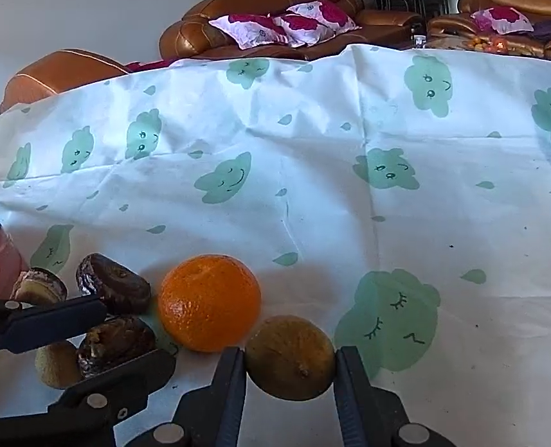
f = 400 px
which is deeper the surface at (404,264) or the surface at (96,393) It's the surface at (404,264).
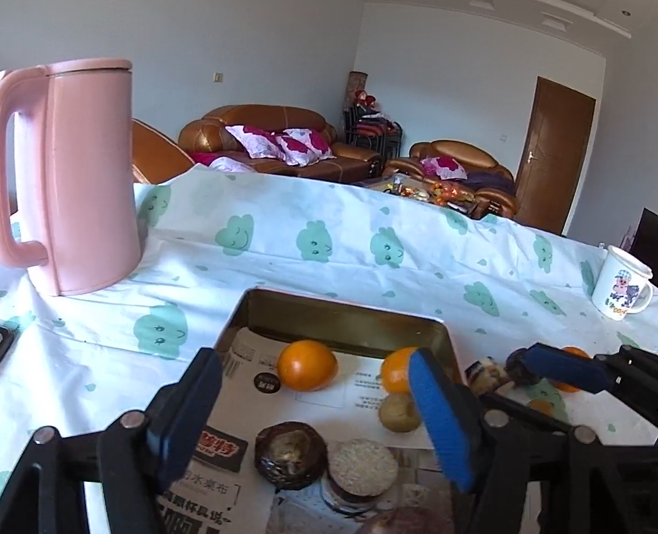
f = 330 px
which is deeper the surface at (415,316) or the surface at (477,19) It's the surface at (477,19).
